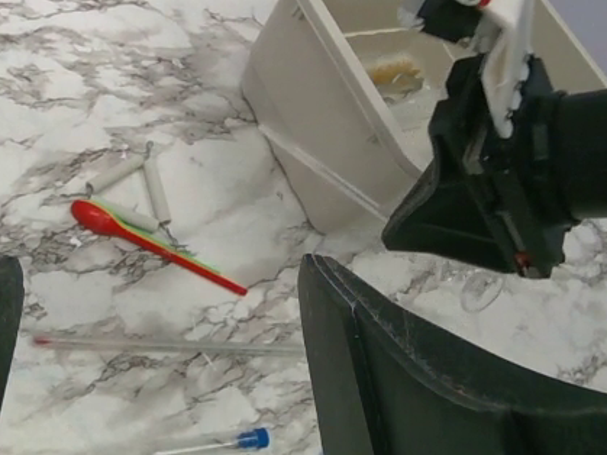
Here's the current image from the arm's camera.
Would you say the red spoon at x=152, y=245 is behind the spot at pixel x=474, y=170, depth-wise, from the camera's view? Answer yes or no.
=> Yes
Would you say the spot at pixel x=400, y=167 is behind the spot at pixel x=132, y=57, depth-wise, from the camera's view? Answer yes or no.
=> No
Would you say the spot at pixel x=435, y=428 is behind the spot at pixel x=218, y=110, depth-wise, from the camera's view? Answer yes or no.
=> No
